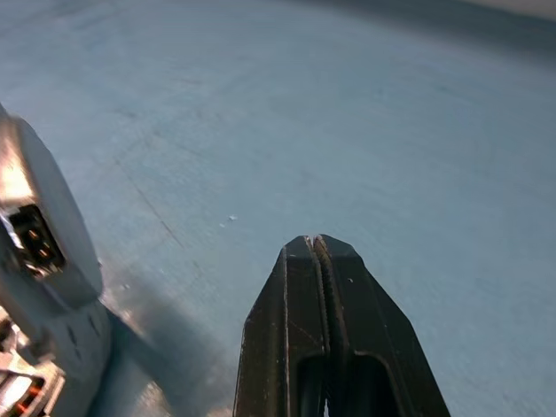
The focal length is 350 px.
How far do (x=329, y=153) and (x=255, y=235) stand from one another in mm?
92

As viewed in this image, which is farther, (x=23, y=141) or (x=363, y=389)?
(x=23, y=141)

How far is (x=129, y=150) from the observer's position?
0.256 metres

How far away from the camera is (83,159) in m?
0.249

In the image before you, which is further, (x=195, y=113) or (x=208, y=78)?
(x=208, y=78)

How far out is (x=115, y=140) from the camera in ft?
0.865

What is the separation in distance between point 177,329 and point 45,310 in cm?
8.0

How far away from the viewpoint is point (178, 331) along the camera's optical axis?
0.164 metres

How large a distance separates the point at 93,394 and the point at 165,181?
0.131 metres

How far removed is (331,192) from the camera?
22.9cm

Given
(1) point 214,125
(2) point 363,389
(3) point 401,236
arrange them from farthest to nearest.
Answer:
(1) point 214,125 → (3) point 401,236 → (2) point 363,389

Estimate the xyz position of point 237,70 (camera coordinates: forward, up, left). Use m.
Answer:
(0.340, 0.135, 0.040)

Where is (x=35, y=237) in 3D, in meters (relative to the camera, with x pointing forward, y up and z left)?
(0.081, -0.007, 0.057)

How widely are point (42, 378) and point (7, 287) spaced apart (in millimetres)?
53

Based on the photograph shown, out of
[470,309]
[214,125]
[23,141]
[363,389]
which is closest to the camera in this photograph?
[363,389]

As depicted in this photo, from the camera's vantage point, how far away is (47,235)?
0.082 m

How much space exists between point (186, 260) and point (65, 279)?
0.335 ft

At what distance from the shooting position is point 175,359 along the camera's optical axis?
0.512 ft

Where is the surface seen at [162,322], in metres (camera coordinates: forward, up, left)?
(0.168, -0.055, 0.056)

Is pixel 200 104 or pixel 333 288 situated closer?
pixel 333 288

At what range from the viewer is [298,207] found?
0.719ft

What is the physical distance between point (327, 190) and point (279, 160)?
1.71 inches

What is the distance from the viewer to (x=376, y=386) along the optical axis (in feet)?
0.202
